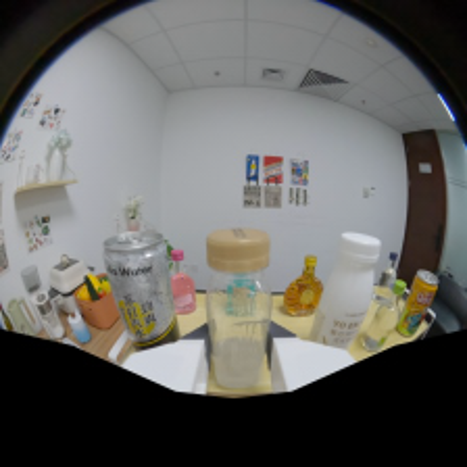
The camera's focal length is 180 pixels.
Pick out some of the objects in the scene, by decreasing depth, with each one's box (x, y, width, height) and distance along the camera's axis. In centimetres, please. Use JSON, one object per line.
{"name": "white flower vase", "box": [127, 219, 13, 12], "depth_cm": 123.9}
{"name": "orange basket", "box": [73, 288, 48, 41], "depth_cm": 50.8}
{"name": "pink glass bottle", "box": [171, 250, 25, 65], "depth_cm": 24.7}
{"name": "amber liquor bottle", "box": [284, 254, 39, 63], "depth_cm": 24.1}
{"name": "white plastic bottle", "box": [311, 233, 71, 115], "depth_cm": 12.1}
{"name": "silver soda can", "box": [104, 231, 75, 117], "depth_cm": 11.2}

